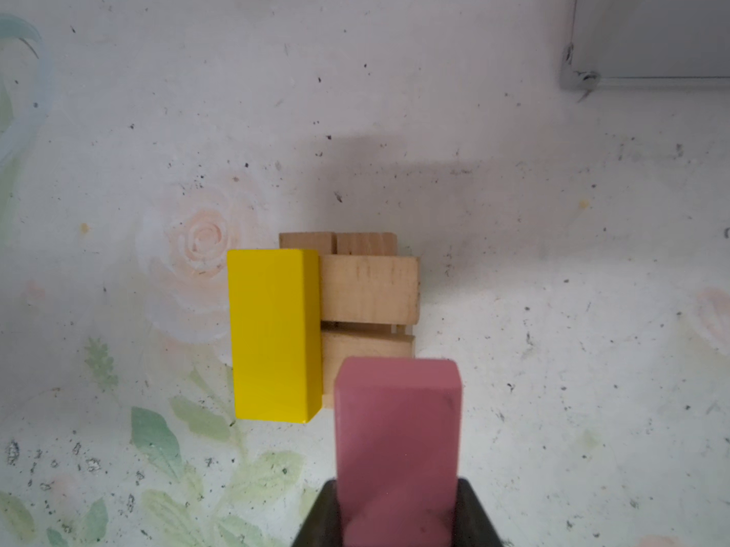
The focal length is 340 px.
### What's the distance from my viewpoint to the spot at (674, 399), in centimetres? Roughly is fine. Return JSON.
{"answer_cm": 15}

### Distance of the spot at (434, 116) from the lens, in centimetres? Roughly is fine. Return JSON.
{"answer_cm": 18}

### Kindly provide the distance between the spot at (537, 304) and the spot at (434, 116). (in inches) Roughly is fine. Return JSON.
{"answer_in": 4}

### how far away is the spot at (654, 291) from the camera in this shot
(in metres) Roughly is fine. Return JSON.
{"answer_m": 0.16}

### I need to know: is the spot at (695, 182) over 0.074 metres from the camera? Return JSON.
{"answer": true}

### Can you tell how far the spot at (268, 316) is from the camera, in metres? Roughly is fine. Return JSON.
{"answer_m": 0.13}

